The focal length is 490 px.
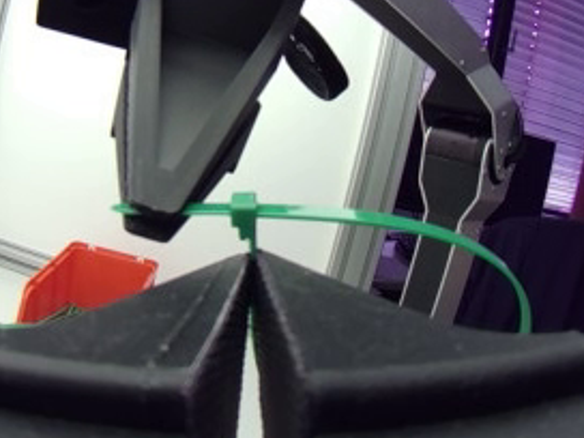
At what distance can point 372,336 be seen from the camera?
0.184ft

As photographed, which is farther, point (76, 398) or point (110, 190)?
point (110, 190)

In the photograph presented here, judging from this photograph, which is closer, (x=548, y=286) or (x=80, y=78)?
(x=80, y=78)

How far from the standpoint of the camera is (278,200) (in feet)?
2.713

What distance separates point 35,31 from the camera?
73.2 centimetres

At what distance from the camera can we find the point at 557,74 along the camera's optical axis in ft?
8.261

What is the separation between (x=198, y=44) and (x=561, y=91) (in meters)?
3.003

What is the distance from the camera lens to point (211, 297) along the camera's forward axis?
7.5cm

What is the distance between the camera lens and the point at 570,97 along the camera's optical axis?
100.46 inches

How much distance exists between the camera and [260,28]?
0.440 feet

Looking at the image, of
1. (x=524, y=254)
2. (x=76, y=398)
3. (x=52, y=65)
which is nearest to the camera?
(x=76, y=398)

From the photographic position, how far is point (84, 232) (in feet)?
2.701

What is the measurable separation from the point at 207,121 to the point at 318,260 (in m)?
0.753

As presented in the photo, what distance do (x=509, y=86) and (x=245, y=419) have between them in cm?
252.4

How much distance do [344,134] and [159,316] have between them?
2.524ft

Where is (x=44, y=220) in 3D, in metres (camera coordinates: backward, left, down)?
(-0.814, 0.452, 0.015)

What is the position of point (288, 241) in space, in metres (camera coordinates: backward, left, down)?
(-0.845, 0.005, 0.039)

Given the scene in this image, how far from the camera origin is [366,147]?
0.783 metres

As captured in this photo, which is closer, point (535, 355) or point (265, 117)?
point (535, 355)

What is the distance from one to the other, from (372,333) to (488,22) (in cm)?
276.0

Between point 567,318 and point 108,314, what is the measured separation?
119.6cm

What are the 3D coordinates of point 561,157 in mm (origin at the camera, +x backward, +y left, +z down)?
(-2624, -1642, -304)

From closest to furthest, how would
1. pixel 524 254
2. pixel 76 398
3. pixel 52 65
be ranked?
pixel 76 398 → pixel 52 65 → pixel 524 254
